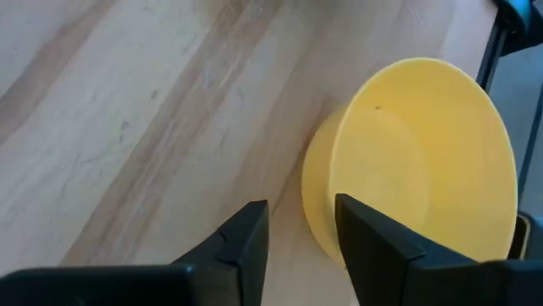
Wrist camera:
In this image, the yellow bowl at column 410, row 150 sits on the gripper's right.
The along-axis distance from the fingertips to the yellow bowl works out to 6.4 centimeters.
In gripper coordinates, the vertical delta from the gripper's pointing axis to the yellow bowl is 0.1 centimeters up.
